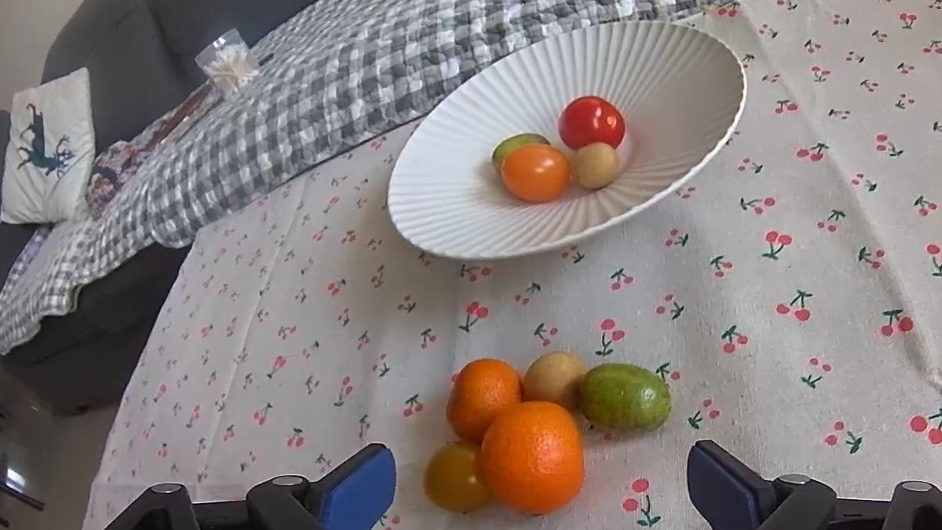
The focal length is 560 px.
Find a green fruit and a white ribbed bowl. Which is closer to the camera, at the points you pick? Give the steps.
Green fruit: pixel (618, 395), depth ≈ 20.1 cm
White ribbed bowl: pixel (677, 86), depth ≈ 30.2 cm
Compare the depths: 20.1 < 30.2
Closer to the camera: green fruit
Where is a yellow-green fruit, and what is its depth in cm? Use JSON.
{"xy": [556, 374], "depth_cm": 21.9}
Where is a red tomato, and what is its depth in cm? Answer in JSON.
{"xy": [589, 121], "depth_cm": 29.4}
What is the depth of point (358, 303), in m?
0.336
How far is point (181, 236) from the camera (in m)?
0.555
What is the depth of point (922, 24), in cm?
26.8
